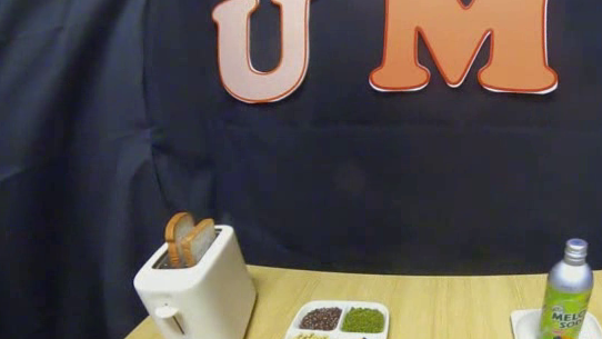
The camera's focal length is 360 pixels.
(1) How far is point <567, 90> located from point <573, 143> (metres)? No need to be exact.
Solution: about 0.13 m
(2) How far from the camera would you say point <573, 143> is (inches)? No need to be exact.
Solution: about 22 in
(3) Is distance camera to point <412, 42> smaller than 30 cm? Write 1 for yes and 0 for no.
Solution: 0
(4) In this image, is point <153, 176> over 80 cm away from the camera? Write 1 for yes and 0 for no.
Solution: 1
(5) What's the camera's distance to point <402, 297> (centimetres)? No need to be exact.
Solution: about 63 cm
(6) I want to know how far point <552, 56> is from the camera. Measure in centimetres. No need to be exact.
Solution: about 53 cm
